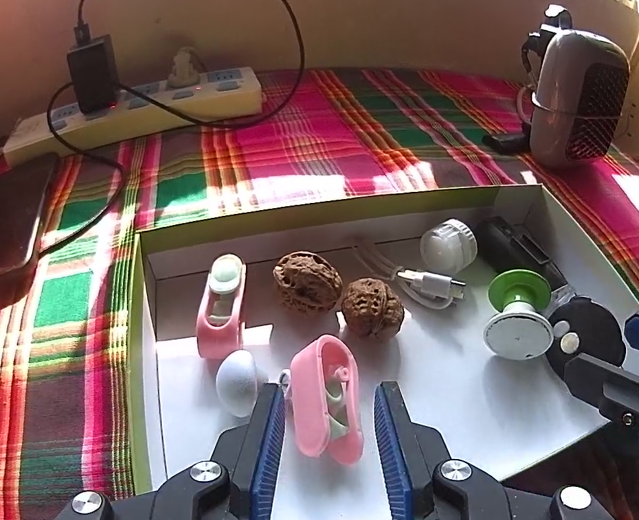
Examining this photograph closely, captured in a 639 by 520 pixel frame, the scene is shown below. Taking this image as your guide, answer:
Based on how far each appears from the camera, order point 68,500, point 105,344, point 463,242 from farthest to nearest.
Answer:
1. point 463,242
2. point 105,344
3. point 68,500

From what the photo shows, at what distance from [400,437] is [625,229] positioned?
310mm

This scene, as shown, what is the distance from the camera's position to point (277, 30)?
41.2cm

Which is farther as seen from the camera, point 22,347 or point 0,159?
point 0,159

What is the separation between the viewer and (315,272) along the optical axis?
0.571 ft

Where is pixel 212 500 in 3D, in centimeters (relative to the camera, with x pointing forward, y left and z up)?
(6.9, 2.2, -4.9)

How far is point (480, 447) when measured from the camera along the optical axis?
14.7 cm

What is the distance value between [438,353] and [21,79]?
51.3 centimetres

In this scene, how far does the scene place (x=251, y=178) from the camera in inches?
10.54

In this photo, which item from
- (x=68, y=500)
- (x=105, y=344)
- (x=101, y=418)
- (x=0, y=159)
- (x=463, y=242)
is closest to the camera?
(x=68, y=500)

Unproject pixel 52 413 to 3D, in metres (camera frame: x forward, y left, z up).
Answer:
(0.147, 0.127, -0.069)

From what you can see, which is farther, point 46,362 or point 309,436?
point 46,362

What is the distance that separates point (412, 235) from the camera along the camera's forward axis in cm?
23.0

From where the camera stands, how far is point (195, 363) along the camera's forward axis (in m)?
0.169

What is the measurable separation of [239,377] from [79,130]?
0.954 feet

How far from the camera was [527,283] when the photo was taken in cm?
17.8

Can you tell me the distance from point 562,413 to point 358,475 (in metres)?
0.105

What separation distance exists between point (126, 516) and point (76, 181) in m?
0.294

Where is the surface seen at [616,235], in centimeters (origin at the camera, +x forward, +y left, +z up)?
(26.1, -24.3, 2.6)

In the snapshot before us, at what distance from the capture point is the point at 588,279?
7.81 inches

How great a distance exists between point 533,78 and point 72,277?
0.426m

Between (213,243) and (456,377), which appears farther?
(213,243)

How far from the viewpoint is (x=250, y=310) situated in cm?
19.1
